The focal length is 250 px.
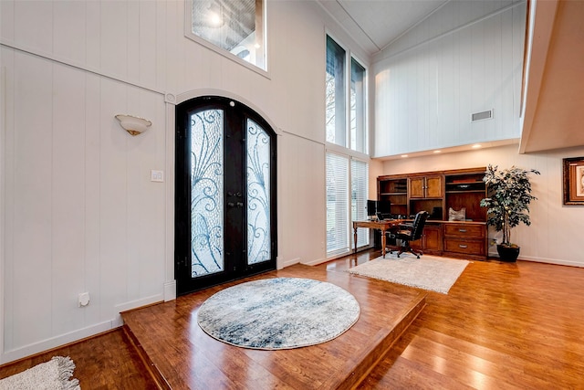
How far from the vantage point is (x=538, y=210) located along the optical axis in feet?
16.4

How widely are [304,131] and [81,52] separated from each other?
10.4ft

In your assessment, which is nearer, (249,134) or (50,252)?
(50,252)

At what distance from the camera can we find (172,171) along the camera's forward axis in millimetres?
2775

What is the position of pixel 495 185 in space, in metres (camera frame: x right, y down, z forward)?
(4.23, -0.19, 5.08)

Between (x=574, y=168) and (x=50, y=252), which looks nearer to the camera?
(x=50, y=252)

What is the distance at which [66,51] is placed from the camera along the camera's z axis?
2156mm

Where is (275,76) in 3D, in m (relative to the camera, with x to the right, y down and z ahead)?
(-0.28, -1.95, 4.04)

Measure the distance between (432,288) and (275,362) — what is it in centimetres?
271

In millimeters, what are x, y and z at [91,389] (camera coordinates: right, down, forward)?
(-1305, 1266, 1597)

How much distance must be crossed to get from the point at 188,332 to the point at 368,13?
21.8 feet

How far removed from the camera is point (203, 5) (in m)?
3.24

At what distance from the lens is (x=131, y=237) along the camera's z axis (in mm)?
2490

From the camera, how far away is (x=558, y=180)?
4824 millimetres

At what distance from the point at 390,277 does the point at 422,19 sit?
6.20m

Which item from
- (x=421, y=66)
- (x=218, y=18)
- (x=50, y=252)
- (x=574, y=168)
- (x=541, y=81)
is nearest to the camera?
(x=50, y=252)

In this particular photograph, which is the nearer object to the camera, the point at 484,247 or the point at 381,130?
the point at 484,247

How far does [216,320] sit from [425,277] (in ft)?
10.7

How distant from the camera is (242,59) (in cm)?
353

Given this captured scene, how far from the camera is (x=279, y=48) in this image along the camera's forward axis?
4129mm

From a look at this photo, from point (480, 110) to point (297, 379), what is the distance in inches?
240

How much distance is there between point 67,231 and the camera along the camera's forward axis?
213 cm

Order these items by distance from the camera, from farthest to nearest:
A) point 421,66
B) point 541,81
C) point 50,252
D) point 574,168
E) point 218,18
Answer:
point 421,66 → point 574,168 → point 218,18 → point 541,81 → point 50,252
